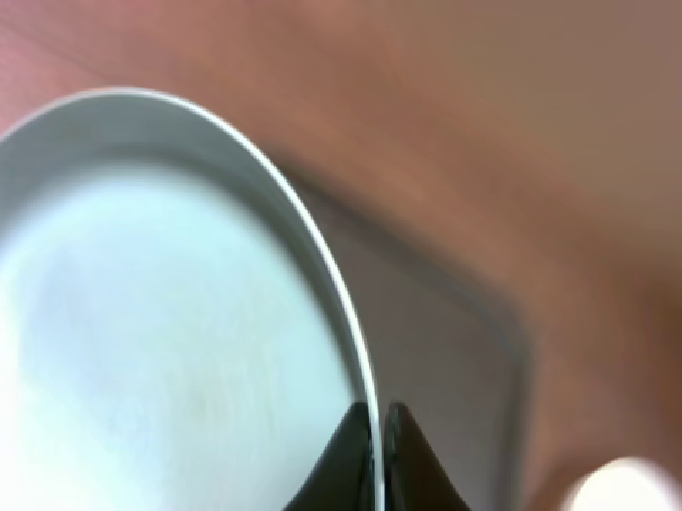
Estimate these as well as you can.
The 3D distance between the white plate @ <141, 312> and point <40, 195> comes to 2 inches.
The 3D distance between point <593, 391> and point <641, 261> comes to 8 inches.
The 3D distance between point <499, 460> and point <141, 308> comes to 12 inches.
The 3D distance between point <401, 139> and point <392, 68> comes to 3 inches.
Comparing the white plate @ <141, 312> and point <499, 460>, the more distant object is point <499, 460>.
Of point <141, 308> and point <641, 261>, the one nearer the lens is point <141, 308>.
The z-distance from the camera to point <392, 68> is 17 inches.
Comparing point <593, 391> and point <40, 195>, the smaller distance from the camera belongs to point <40, 195>.
